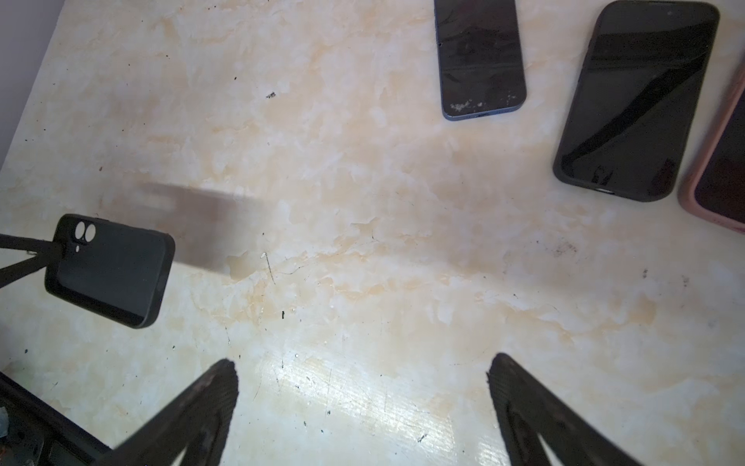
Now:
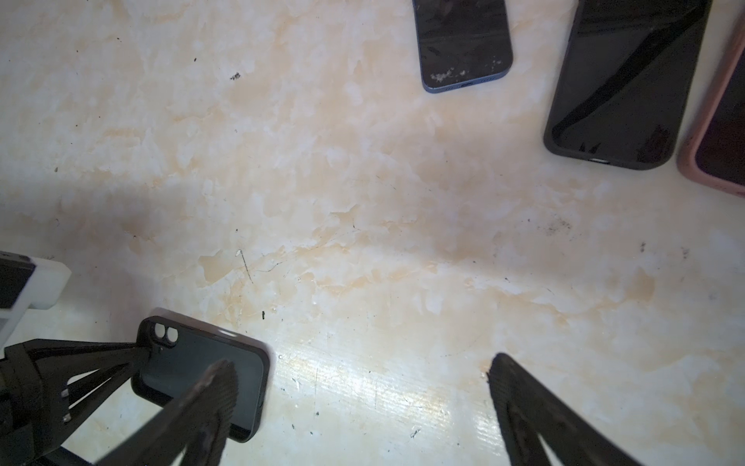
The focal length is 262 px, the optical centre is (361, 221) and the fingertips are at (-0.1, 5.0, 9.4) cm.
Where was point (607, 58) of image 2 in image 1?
[614, 98]
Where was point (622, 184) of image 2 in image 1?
[626, 213]
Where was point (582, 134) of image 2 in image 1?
[590, 166]
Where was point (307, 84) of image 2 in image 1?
[336, 106]
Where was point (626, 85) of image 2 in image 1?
[631, 124]
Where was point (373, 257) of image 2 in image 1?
[390, 267]
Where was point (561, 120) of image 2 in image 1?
[570, 151]
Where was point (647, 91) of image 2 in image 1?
[650, 131]
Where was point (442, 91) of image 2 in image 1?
[460, 119]
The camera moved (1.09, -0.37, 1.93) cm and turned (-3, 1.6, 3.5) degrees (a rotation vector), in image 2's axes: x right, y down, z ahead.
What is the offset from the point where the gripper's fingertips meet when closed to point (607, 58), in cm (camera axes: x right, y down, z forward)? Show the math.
Same point in image 1: (614, 98)
Lens distortion: small, but non-square pixels can throw off triangulation
Depth by eye: about 18.6 cm
Right of the camera: about 17.6 cm
Down from the camera: about -10.9 cm
From the fingertips = (right, down, depth) - fingertips = (17.6, -10.9, 18.6) - (-0.1, 5.0, 9.4) = (17.7, -15.9, 9.2) cm
Between the fingers? no
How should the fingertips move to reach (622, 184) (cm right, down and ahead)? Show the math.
Same point in image 1: (626, 213)
Lens distortion: small
Without the rotation = (626, 213) rotated by (3, -1.6, -3.5) degrees = (611, 184)
Shift in x = 611 - 622 = -11 px
Pixels from centre = 611 - 361 = 250 px
Depth = (focal length * move right - pixels from centre * move ahead) / shift = (262 * 1.09 - 250 * 1.93) / (-11) = (285.58 - 482.5) / (-11) = -196.92 / (-11) = 17.9 cm
Right of the camera = (x - centre x) * depth / focal length = (622 - 361) * 17.9 / 262 = 17.8 cm
Down from the camera = (y - centre y) * depth / focal length = (184 - 221) * 17.9 / 262 = -2.5 cm
From the fingertips = (right, down, depth) - fingertips = (17.8, -2.5, 17.9) - (-0.1, 5.0, 9.4) = (17.9, -7.5, 8.5) cm
Between the fingers? no
